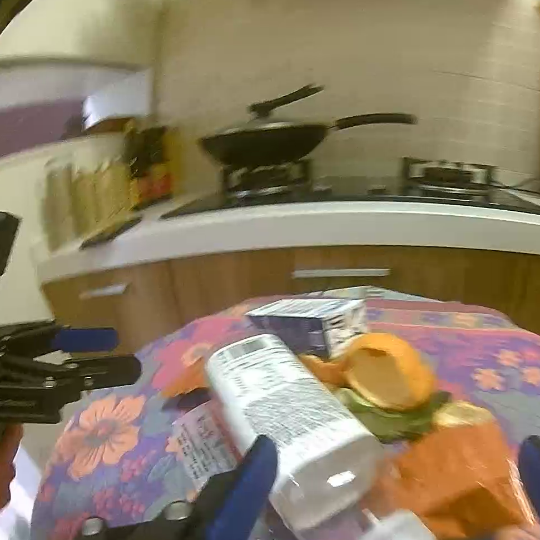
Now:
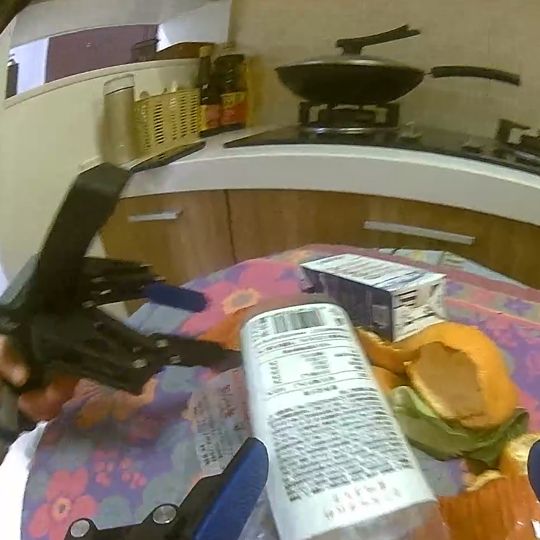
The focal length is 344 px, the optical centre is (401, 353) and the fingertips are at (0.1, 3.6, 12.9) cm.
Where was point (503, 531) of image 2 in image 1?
[441, 470]
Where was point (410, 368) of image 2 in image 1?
[346, 375]
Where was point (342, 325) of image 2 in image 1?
[282, 346]
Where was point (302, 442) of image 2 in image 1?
[272, 418]
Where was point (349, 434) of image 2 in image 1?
[303, 407]
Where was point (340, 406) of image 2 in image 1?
[292, 391]
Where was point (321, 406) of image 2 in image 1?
[279, 394]
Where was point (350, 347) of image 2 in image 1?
[291, 358]
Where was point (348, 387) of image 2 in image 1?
[295, 378]
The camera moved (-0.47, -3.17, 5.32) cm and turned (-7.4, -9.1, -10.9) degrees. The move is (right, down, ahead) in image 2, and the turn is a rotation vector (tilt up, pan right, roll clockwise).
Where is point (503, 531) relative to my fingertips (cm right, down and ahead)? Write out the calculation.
Match in image 1: (441, 470)
Lens distortion: too large to triangulate
Depth ≈ 13.2 cm
Right of the camera ≈ 4.5 cm
Down from the camera ≈ 7.9 cm
Offset = (right, down, depth) - fingertips = (4.5, 7.9, 13.2) - (0.1, 3.6, 12.9) = (4.4, 4.3, 0.3) cm
Between the fingers? no
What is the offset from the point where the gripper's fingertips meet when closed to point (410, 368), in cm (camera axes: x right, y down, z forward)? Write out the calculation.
Match in image 1: (346, 375)
Lens distortion: small
Without the rotation = (346, 375) rotated by (7.4, 9.1, 10.9) degrees = (402, 325)
Disparity in y = 325 - 368 = -43 px
Pixels from centre = 325 - 353 = -28 px
Depth = (focal length × move down - pixels from centre × move ahead) / disparity = (344 × (-3.17) - (-28) × 5.32) / (-43) = (-1090.48 - (-148.96)) / (-43) = -941.52 / (-43) = 21.9 cm
Right of the camera = (x - centre x) × depth / focal length = (410 - 401) × 21.9 / 344 = 0.6 cm
Down from the camera = (y - centre y) × depth / focal length = (368 - 353) × 21.9 / 344 = 1.0 cm
Offset = (right, down, depth) - fingertips = (0.6, 1.0, 21.9) - (0.1, 3.6, 12.9) = (0.5, -2.6, 9.0) cm
Between the fingers? no
